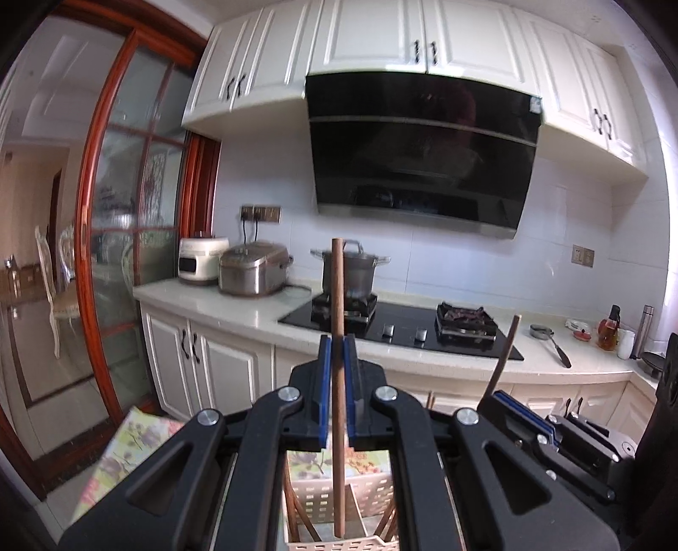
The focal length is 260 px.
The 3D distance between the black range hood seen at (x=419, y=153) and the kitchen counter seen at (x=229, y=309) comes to thirty-six inches.
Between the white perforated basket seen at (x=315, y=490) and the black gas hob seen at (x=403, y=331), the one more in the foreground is the white perforated basket.
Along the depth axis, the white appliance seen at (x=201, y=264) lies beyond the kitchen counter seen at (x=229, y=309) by seven inches.
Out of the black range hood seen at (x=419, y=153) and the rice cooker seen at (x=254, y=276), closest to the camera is the black range hood.
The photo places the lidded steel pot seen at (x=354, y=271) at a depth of thirty-six inches.
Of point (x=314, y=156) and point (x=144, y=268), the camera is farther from point (x=144, y=268).
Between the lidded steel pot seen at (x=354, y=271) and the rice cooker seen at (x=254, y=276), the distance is sixteen inches.
